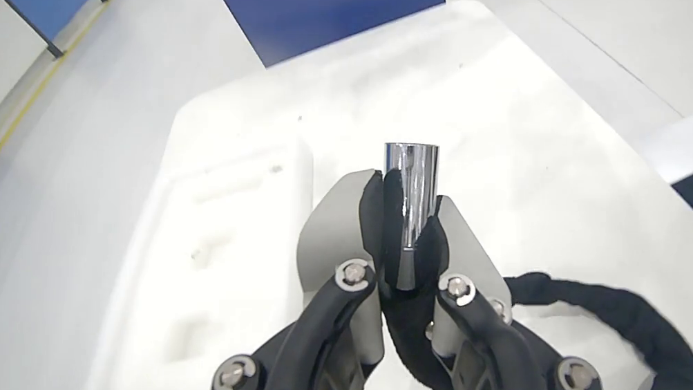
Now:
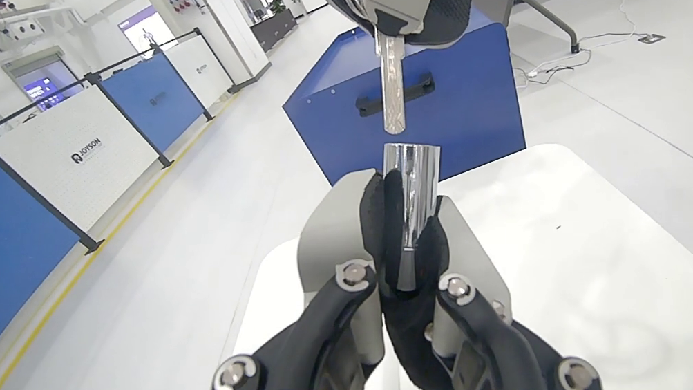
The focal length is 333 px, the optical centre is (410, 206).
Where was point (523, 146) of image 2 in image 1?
[442, 1]
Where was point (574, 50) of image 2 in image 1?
out of view
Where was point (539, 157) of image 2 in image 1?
[454, 10]
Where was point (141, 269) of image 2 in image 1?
[47, 169]
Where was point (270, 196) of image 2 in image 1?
[186, 85]
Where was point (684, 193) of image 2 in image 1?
[593, 85]
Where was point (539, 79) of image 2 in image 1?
out of view
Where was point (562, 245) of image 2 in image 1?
[461, 77]
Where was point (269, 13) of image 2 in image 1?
out of view
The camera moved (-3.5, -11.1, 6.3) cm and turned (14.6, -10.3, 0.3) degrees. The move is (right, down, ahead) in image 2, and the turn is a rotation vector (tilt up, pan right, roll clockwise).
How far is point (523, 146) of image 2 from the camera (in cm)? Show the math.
Match in image 1: (442, 1)
Lens distortion: small
Corrected for the turn = (442, 1) rotated by (-14.6, 10.3, -0.3) degrees = (496, 100)
Shift in y = 100 − 146 = -46 px
Pixels from centre = 100 − 206 = -106 px
Depth = (focal length × move down − pixels from centre × move ahead) ÷ shift = (333 × (-11.1) − (-106) × 6.3) ÷ (-46) = (-3696.3 − (-667.8)) ÷ (-46) = -3028.5 ÷ (-46) = 65.8 cm
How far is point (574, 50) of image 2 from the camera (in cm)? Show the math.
Match in image 1: out of view, so can't triangulate
Depth by eye ≈ 226.1 cm
